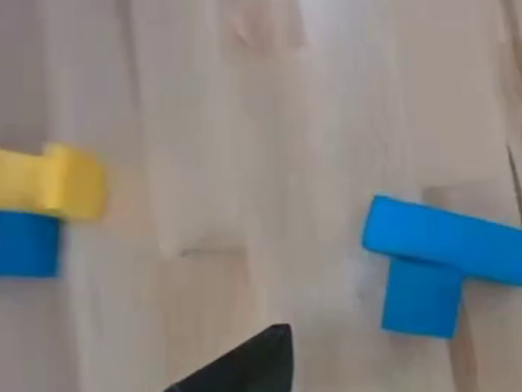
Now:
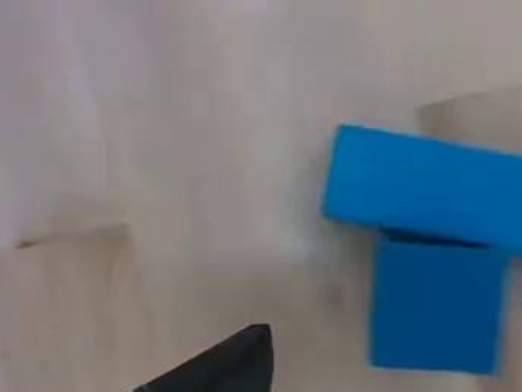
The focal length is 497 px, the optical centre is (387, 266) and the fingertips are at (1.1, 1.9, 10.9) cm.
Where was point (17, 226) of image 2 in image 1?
[181, 240]
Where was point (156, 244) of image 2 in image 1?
[263, 260]
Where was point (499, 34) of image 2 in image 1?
[472, 146]
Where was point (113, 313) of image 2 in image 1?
[233, 301]
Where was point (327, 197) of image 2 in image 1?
[365, 235]
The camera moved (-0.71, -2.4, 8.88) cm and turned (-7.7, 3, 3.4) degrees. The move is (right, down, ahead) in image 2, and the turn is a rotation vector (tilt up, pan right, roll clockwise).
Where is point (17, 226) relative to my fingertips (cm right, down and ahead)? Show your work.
In image 1: (181, 240)
Lens distortion: small
Without the rotation = (181, 240) rotated by (7.7, -3, -3.4) degrees = (143, 184)
Disparity in x = 143 - 17 = 126 px
Pixels from centre = 143 - 387 = -244 px
Depth = (focal length * move right - pixels from centre * move ahead) / disparity = (497 * (-0.71) - (-244) * 8.88) / 126 = (-352.87 - (-2166.72)) / 126 = 1813.85 / 126 = 14.4 cm
Right of the camera: about -10.9 cm
Down from the camera: about -1.2 cm
Offset = (right, down, depth) - fingertips = (-10.9, -1.2, 14.4) - (1.1, 1.9, 10.9) = (-12.0, -3.1, 3.5) cm
Between the fingers? no
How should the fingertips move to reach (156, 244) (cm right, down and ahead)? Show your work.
In image 1: (263, 260)
Lens distortion: small
Without the rotation = (263, 260) rotated by (7.7, -3, -3.4) degrees = (231, 201)
Disparity in x = 231 - 156 = 75 px
Pixels from centre = 231 - 387 = -156 px
Depth = (focal length * move right - pixels from centre * move ahead) / disparity = (497 * (-0.71) - (-156) * 8.88) / 75 = (-352.87 - (-1385.28)) / 75 = 1032.41 / 75 = 13.8 cm
Right of the camera = (x - centre x) * depth / focal length = (156 - 387) * 13.8 / 497 = -6.4 cm
Down from the camera = (y - centre y) * depth / focal length = (244 - 266) * 13.8 / 497 = -0.6 cm
Offset = (right, down, depth) - fingertips = (-6.4, -0.6, 13.8) - (1.1, 1.9, 10.9) = (-7.5, -2.5, 2.9) cm
Between the fingers? no
